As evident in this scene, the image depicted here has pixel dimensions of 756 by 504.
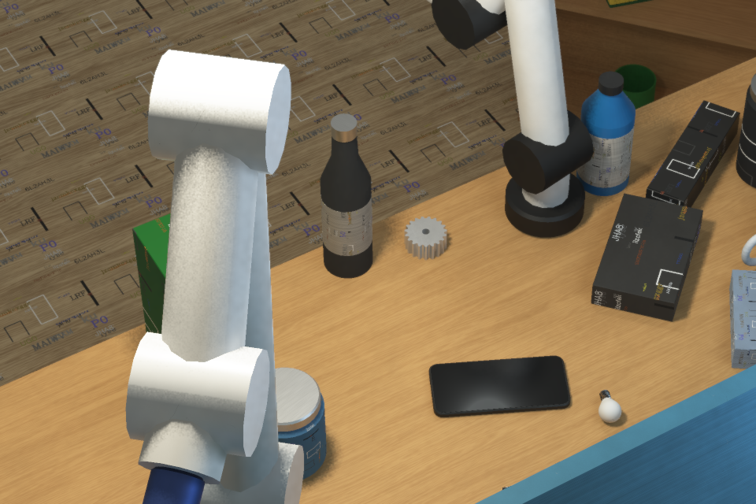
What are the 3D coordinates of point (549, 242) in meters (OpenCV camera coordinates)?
(0.210, -0.011, 2.672)

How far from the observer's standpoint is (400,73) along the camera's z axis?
4232mm

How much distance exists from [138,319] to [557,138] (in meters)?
1.391

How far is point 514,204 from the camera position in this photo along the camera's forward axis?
266.9 centimetres

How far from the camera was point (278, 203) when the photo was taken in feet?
13.108

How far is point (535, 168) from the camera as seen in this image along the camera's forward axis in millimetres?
2597

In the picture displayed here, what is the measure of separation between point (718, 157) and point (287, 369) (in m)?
0.680

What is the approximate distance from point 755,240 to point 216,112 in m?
0.956

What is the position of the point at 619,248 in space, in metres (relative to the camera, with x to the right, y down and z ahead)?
(0.290, -0.004, 2.618)

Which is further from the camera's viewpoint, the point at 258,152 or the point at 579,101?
the point at 579,101

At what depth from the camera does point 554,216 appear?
2.655 m

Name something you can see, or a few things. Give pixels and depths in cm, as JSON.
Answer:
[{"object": "gear", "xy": [425, 238], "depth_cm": 264.8}, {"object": "box", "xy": [694, 155], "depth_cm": 271.9}]

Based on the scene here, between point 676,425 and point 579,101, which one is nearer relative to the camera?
point 676,425

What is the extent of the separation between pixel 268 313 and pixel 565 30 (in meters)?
2.224

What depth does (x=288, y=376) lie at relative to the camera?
239.5 centimetres

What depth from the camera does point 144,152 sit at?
13.422ft

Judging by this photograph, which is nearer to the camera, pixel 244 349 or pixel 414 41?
pixel 244 349

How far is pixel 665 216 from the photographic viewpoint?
2.653 m
